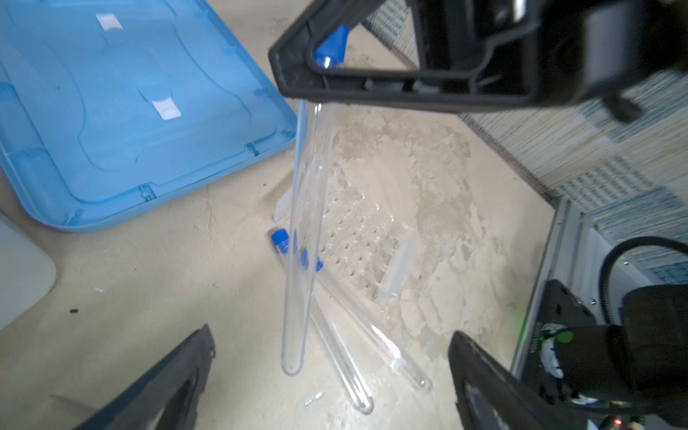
Operator: Tell me the distance between the camera and the point at (66, 322).
1. 0.08 meters
2. 0.12 meters
3. 0.24 meters
4. 0.17 meters
Robot: 4
Operator: Between the point at (493, 81) and the point at (277, 120), which is further from where the shot was taken?
1. the point at (277, 120)
2. the point at (493, 81)
Robot: 1
Operator: Assess if the point at (516, 406) is at a larger distance from the camera than the point at (154, 159).
1. No
2. Yes
Robot: 1
Operator: Camera-to-point at (147, 188) range?
1. 0.22 meters
2. 0.11 meters
3. 0.83 meters
4. 0.42 meters
Robot: 1
Operator: Work out how far the point at (354, 229) is from the camera's viewpoint.
1. 0.27 meters
2. 0.40 meters
3. 0.88 meters
4. 0.60 meters
Robot: 1
Operator: Between the point at (147, 188) and the point at (277, 120), what's the distance?
1. 0.70 meters
2. 0.07 meters
3. 0.16 meters
4. 0.33 meters
Robot: 3
Operator: How far does the point at (493, 81) sit from the point at (154, 159)?
1. 0.27 meters
2. 0.16 meters
Robot: 1
